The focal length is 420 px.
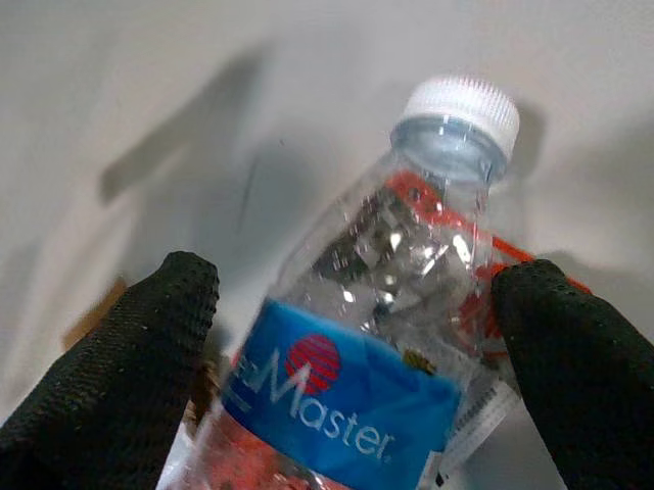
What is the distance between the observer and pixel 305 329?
84 millimetres

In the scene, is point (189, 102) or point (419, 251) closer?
point (419, 251)

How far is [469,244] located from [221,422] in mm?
68

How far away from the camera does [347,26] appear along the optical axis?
0.550ft

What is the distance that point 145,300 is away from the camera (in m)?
0.074

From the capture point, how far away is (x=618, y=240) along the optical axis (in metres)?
0.107

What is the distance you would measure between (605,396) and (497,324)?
28 millimetres

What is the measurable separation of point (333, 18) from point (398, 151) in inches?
4.02

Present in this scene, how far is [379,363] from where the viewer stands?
8.1cm

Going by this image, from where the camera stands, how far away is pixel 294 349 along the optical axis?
0.084 metres

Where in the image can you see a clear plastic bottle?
(378,306)

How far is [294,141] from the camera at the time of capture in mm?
163

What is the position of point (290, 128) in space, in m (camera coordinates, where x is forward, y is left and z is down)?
(0.165, 0.015, -0.045)

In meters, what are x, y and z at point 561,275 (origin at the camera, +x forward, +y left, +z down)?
(0.084, -0.048, 0.007)

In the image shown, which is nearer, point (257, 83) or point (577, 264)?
point (577, 264)

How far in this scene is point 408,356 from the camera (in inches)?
3.29

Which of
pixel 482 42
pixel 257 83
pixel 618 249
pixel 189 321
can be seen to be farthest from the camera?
pixel 257 83

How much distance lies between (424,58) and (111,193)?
173mm
